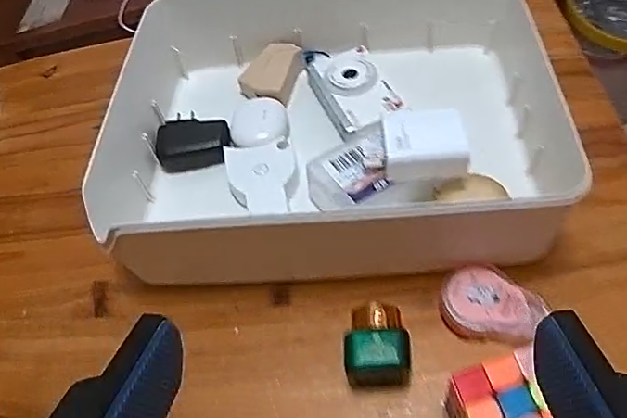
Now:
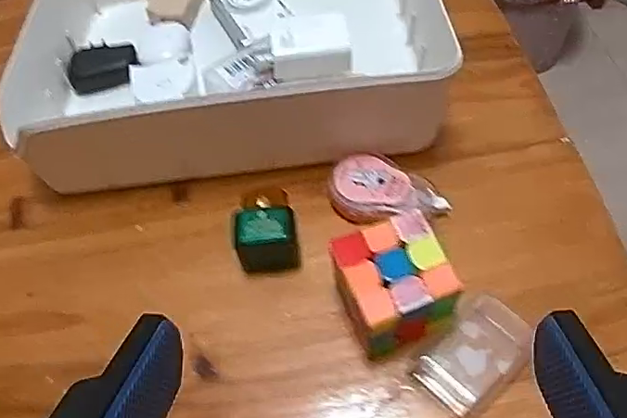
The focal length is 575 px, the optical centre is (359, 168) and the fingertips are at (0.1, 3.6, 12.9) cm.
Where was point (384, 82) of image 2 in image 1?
[513, 207]
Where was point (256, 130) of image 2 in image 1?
[368, 242]
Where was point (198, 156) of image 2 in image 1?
[303, 264]
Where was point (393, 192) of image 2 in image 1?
[508, 311]
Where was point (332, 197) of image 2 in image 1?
[443, 311]
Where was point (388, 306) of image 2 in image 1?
out of view
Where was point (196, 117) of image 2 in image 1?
[307, 230]
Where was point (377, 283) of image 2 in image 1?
out of view
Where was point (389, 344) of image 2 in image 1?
out of view
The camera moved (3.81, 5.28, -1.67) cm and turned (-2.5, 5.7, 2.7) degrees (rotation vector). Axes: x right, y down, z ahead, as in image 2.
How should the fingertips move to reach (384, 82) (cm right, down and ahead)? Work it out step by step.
Same point in image 1: (513, 207)
Lens distortion: small
Corrected for the turn = (513, 207) rotated by (2.5, -5.7, -2.7) degrees = (454, 175)
Parallax in y = 175 - 82 = 93 px
Pixels from centre = 175 - 168 = 7 px
Depth = (focal length * move down - pixels from centre * move ahead) / parallax = (575 * 5.28 - 7 * (-1.67)) / 93 = (3036 - (-11.69)) / 93 = 3047.69 / 93 = 32.8 cm
Right of the camera = (x - centre x) * depth / focal length = (384 - 359) * 32.8 / 575 = 1.4 cm
Down from the camera = (y - centre y) * depth / focal length = (82 - 168) * 32.8 / 575 = -4.9 cm
Offset = (right, down, depth) - fingertips = (1.4, -4.9, 32.8) - (0.1, 3.6, 12.9) = (1.3, -8.5, 19.9) cm
Would closing now pinch that exact spot? no
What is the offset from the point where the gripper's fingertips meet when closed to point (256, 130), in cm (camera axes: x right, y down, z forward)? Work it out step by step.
Same point in image 1: (368, 242)
Lens distortion: small
Corrected for the turn = (368, 242) rotated by (2.5, -5.7, -2.7) degrees = (314, 218)
Parallax in y = 218 - 130 = 88 px
Pixels from centre = 218 - 168 = 50 px
Depth = (focal length * move down - pixels from centre * move ahead) / parallax = (575 * 5.28 - 50 * (-1.67)) / 88 = (3036 - (-83.5)) / 88 = 3119.5 / 88 = 35.4 cm
Right of the camera: about -6.5 cm
Down from the camera: about -2.4 cm
Offset = (right, down, depth) - fingertips = (-6.5, -2.4, 35.4) - (0.1, 3.6, 12.9) = (-6.6, -6.0, 22.5) cm
Would closing now pinch that exact spot? no
